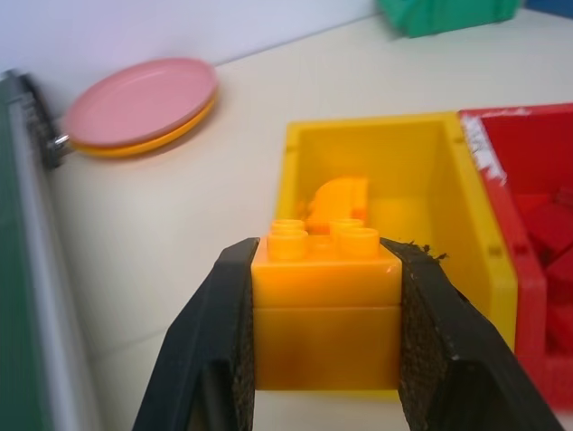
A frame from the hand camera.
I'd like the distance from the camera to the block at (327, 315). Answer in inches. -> 3.0 in.
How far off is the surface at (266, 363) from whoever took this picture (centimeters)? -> 7.9 cm.
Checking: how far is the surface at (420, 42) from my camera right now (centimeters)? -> 51.7 cm.
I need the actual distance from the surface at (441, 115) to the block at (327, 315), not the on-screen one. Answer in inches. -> 8.8 in.
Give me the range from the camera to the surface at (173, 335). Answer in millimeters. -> 63 mm.
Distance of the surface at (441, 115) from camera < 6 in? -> No.
